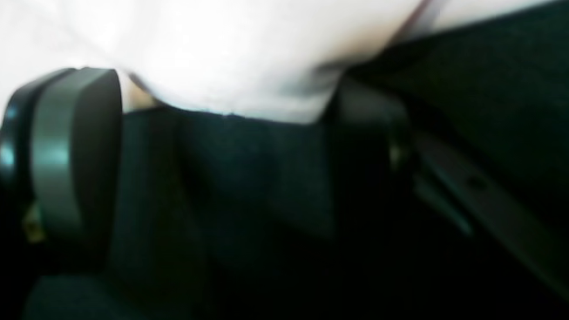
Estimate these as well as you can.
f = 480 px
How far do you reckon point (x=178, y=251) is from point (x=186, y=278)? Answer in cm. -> Somewhere around 0.9 centimeters.
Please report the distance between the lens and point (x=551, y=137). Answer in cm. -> Point (x=551, y=137) sits about 10.6 centimeters away.
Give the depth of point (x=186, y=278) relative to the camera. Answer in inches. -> Somewhere near 6.0 inches.
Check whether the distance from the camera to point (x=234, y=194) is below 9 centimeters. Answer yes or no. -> no
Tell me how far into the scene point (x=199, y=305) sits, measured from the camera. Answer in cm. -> The camera is 15.2 centimeters from point (x=199, y=305).
